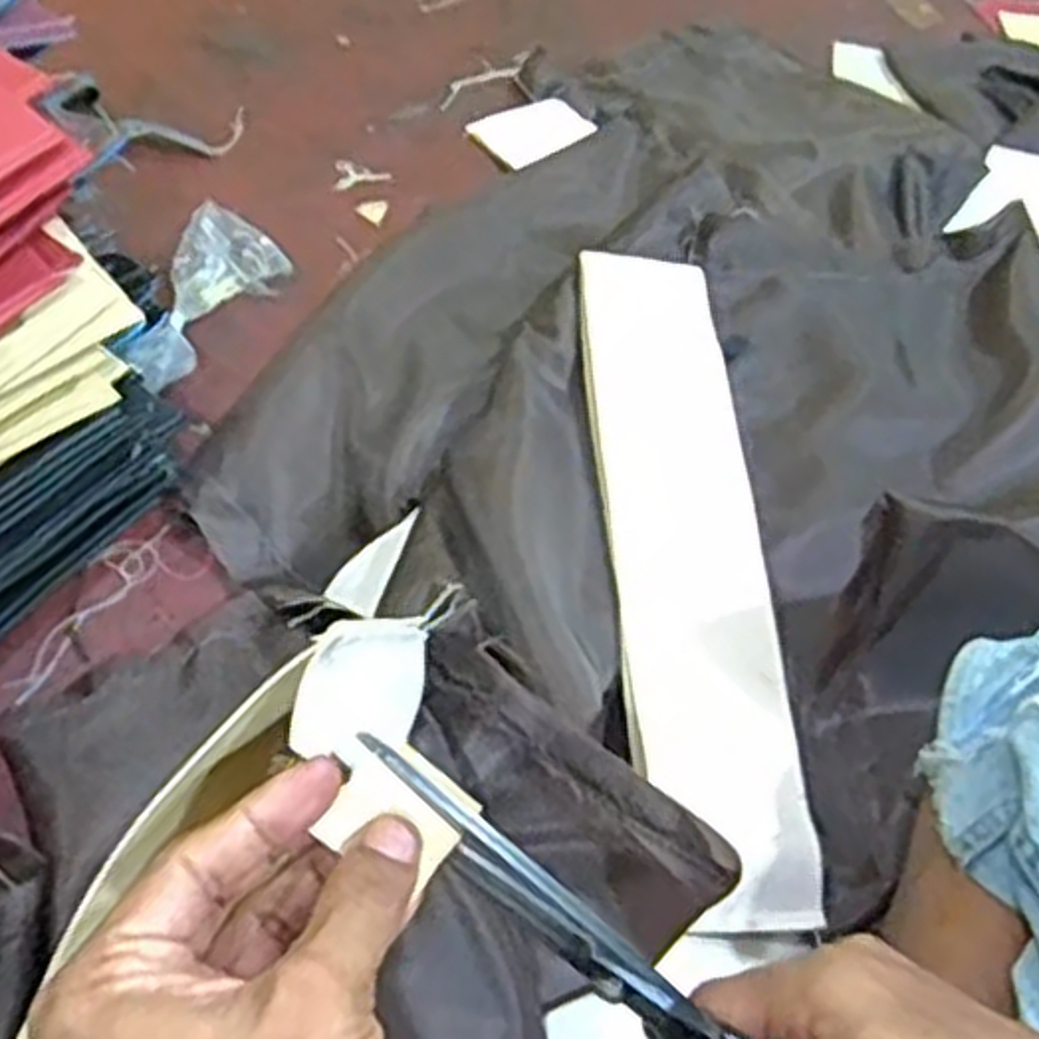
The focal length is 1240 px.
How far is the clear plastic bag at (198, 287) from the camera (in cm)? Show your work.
Edges: (124, 361), (259, 228)
True size ≈ 12.1 cm
Size in the image = √((259 - 124)² + (361 - 228)²) = 190 px
Depth = focal length · true size / size in the image = 1240 · 12.1 / 190 = 79.0 cm
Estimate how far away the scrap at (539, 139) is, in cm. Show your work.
Edges: (465, 133), (597, 127)
True size ≈ 10.0 cm
Size in the image = √((597 - 465)² + (133 - 127)²) = 132 px
Depth = focal length · true size / size in the image = 1240 · 10.0 / 132 = 93.9 cm
